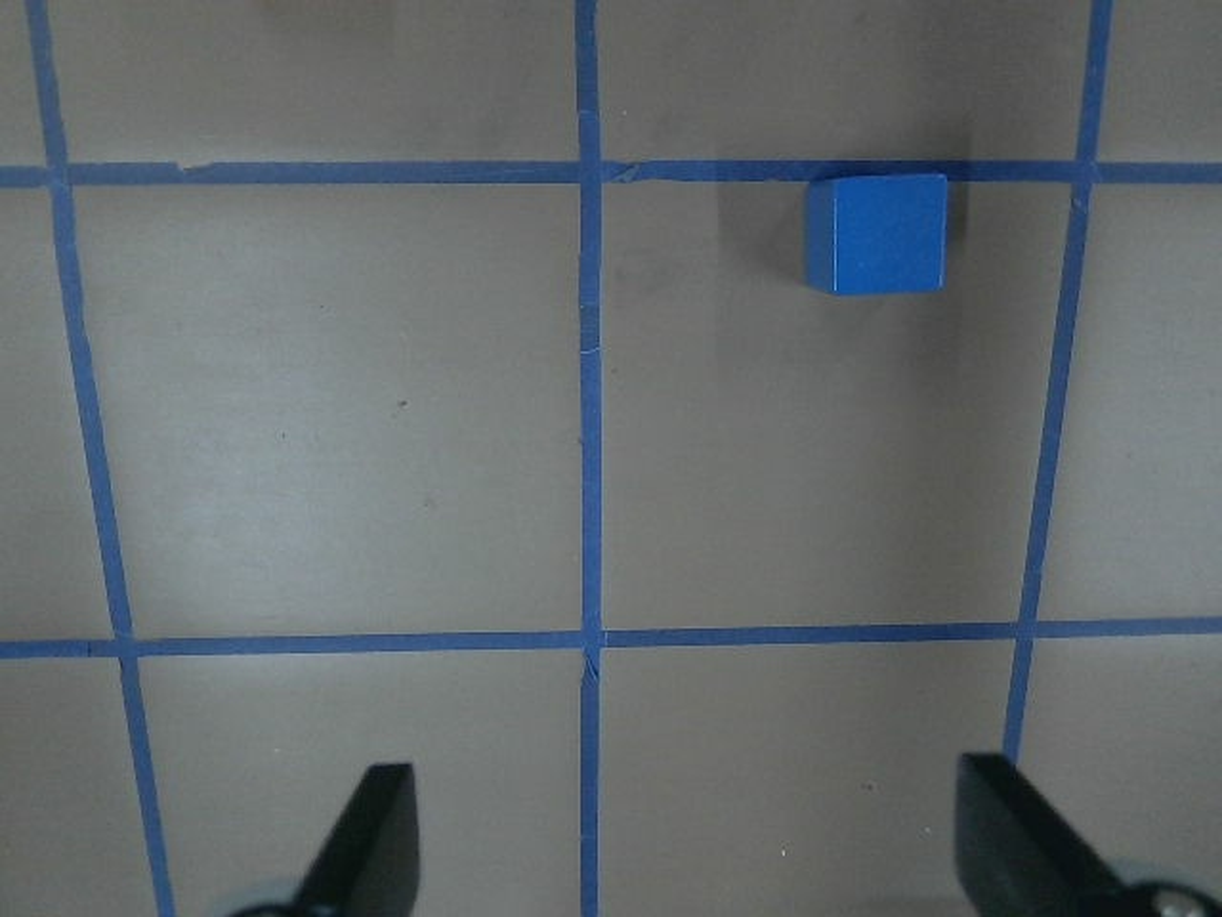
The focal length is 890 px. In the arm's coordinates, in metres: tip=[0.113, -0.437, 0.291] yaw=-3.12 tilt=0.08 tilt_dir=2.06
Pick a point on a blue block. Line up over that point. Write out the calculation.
Blue block: at (875, 228)
Spot straight below the gripper: (616, 463)
Error right in the picture ≈ 0.111 m
Error up in the picture ≈ 0.111 m
Picture right, in the arm's axes = (cos(yaw), sin(yaw)) = (cos(-3.12), sin(-3.12)) = (-1.000, -0.022)
Picture up, in the arm's axes = (-sin(yaw), cos(yaw)) = (0.022, -1.000)
Move = error right * picture right + error up * picture up = 0.111 * (-1.000, -0.022) + 0.111 * (0.022, -1.000) = (-0.109, -0.113) m
Goal = tip + move = (0.113, -0.437) + (-0.109, -0.113) = (0.004, -0.550) m
Distance to move = sqrt((-0.109)^2 + (-0.113)^2) = 0.157 m
Lined up to begin with (within 0.02 m)? 0.157 >= 0.02, so no
